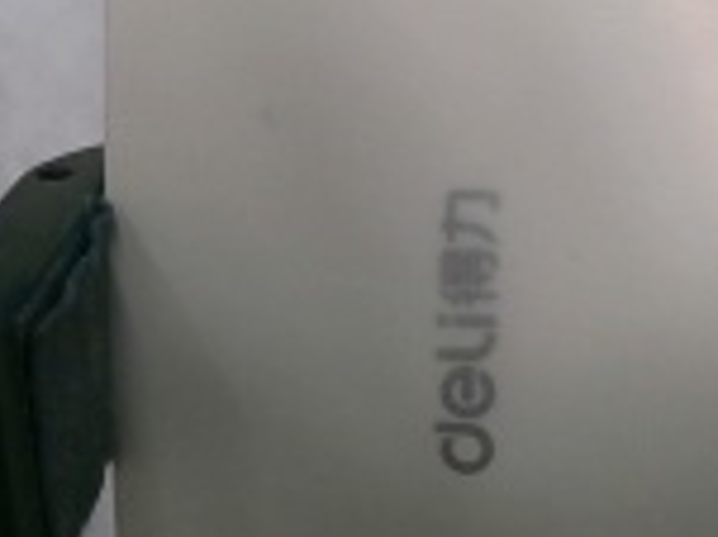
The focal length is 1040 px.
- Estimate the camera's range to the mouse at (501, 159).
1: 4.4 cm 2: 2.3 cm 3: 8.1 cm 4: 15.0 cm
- 3
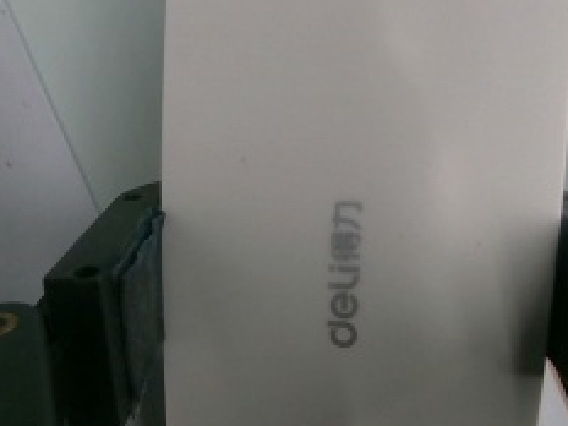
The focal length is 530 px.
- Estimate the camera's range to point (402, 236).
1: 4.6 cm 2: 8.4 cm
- 2
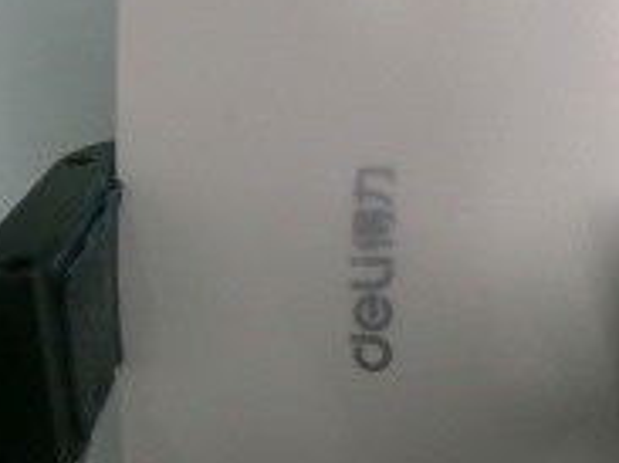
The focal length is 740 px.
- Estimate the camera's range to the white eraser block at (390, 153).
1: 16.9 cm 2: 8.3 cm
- 2
